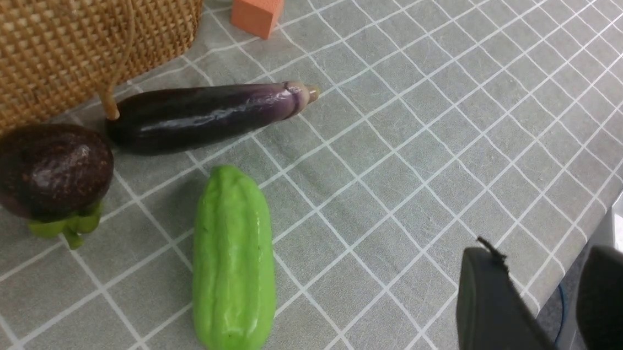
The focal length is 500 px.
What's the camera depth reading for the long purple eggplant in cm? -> Around 32.8 centimeters.
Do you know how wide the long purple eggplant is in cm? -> 3.9 centimeters wide.
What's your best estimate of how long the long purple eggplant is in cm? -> Roughly 14.9 centimeters at its longest.
